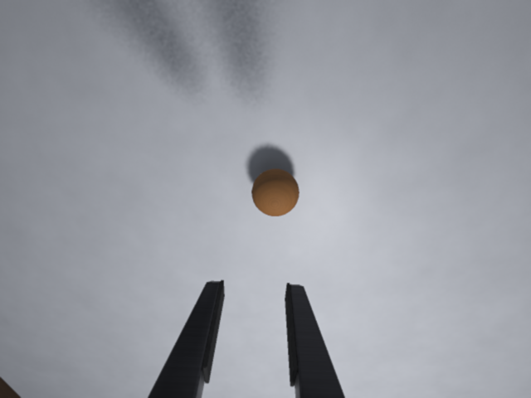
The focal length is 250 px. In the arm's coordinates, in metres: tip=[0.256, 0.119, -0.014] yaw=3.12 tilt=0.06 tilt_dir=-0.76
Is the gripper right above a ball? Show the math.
Ball: pixel (275, 192)
Going straight down, the gripper lands at: (265, 201)
Error right in the picture ≈ 0.007 m
Error up in the picture ≈ 0.008 m
Picture right, in the arm's axes = (cos(yaw), sin(yaw)) = (cos(3.12), sin(3.12)) = (-1.000, 0.022)
Picture up, in the arm's axes = (-sin(yaw), cos(yaw)) = (-0.022, -1.000)
Move = error right · picture right + error up · picture up = 0.007 · (-1.000, 0.022) + 0.008 · (-0.022, -1.000) = (-0.007, -0.008) m
Goal = tip + move = (0.256, 0.119) + (-0.007, -0.008) = (0.249, 0.111) m
Distance to move = √((-0.007)² + (-0.008)²) = 0.011 m
Lined up (within 0.02 m)? 0.011 < 0.02, so yes
